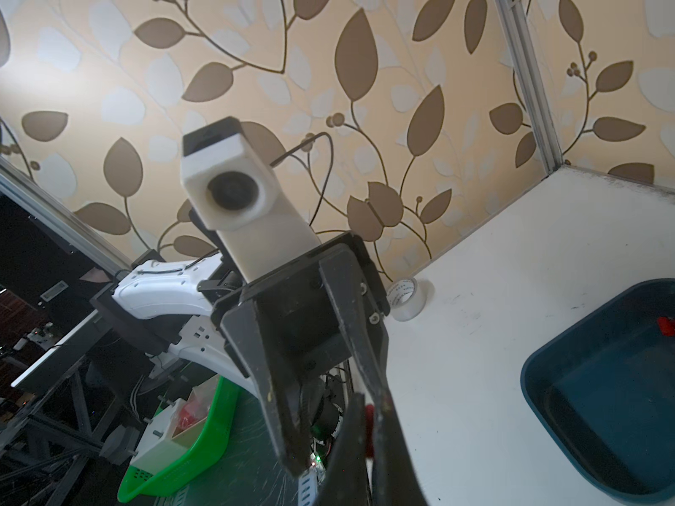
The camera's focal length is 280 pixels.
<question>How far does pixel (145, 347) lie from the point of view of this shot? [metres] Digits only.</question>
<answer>0.434</answer>
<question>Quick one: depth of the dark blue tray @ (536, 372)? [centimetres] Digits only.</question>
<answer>36.5</answer>
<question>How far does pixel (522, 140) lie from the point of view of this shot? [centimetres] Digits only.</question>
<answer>69.8</answer>
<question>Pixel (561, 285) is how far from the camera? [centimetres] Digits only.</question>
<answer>47.0</answer>
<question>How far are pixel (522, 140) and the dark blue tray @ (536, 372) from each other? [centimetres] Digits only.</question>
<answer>58.6</answer>
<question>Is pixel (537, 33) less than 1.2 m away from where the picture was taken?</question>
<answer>Yes</answer>
